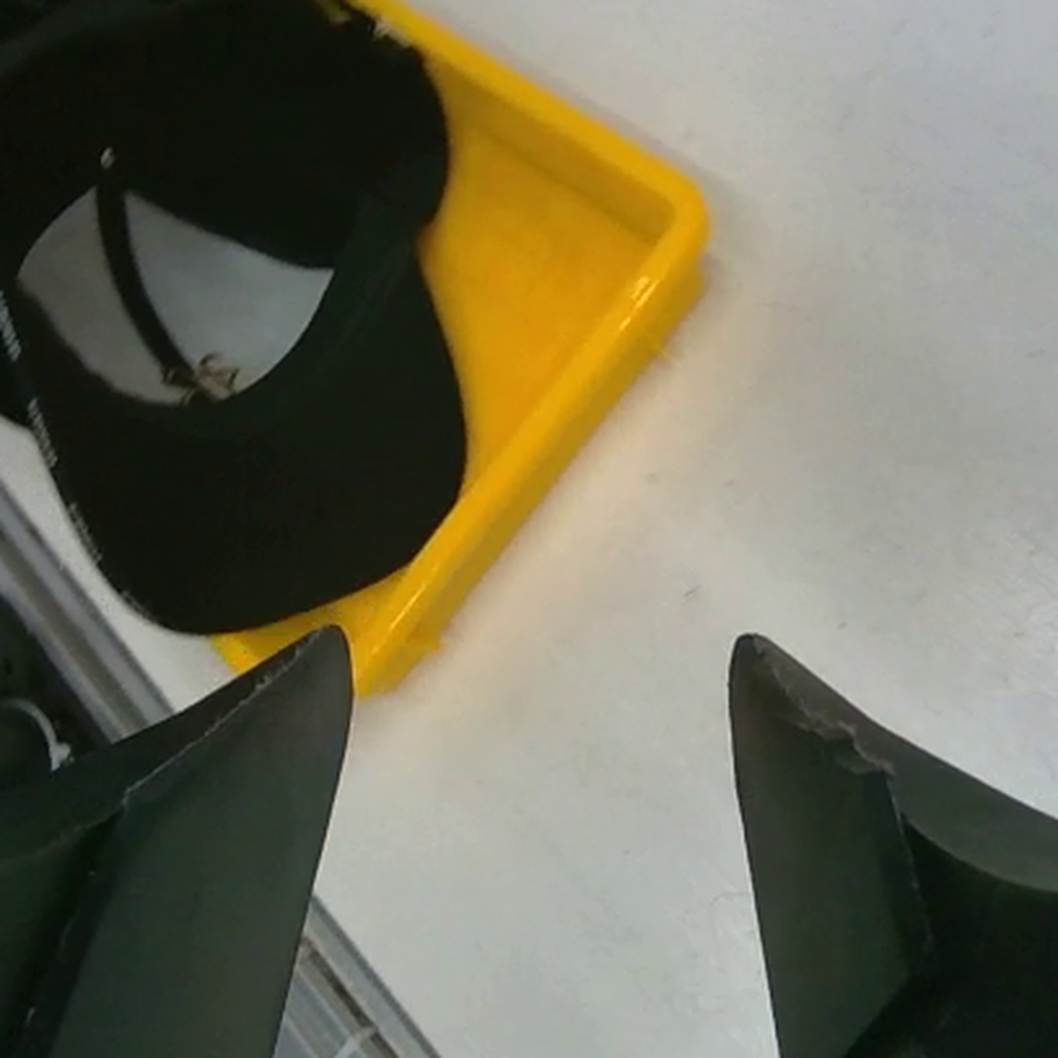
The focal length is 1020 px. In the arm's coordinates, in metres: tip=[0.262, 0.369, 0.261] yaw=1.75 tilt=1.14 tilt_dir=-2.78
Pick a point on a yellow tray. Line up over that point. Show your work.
Yellow tray: at (564, 242)
Going straight down, the gripper lands at: (810, 726)
Gap right in the picture ≈ -0.093 m
Gap up in the picture ≈ 0.204 m
Picture right, in the arm's axes = (cos(yaw), sin(yaw)) = (cos(1.75), sin(1.75)) = (-0.178, 0.984)
Picture up, in the arm's axes = (-sin(yaw), cos(yaw)) = (-0.984, -0.178)
Move = gap right × picture right + gap up × picture up = -0.093 × (-0.178, 0.984) + 0.204 × (-0.984, -0.178) = (-0.184, -0.128) m
New position = tip + move = (0.262, 0.369) + (-0.184, -0.128) = (0.078, 0.241) m
Distance to move = √((-0.184)² + (-0.128)²) = 0.224 m
Lined up already (within 0.02 m)? 0.224 ≥ 0.02, so no
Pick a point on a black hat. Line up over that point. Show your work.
Black hat: at (252, 449)
Going straight down, the gripper lands at: (810, 726)
Gap right in the picture ≈ -0.199 m
Gap up in the picture ≈ 0.106 m
Picture right, in the arm's axes = (cos(yaw), sin(yaw)) = (cos(1.75), sin(1.75)) = (-0.178, 0.984)
Picture up, in the arm's axes = (-sin(yaw), cos(yaw)) = (-0.984, -0.178)
Move = gap right × picture right + gap up × picture up = -0.199 × (-0.178, 0.984) + 0.106 × (-0.984, -0.178) = (-0.069, -0.215) m
New position = tip + move = (0.262, 0.369) + (-0.069, -0.215) = (0.193, 0.154) m
Distance to move = √((-0.069)² + (-0.215)²) = 0.226 m
Lined up already (within 0.02 m)? 0.226 ≥ 0.02, so no
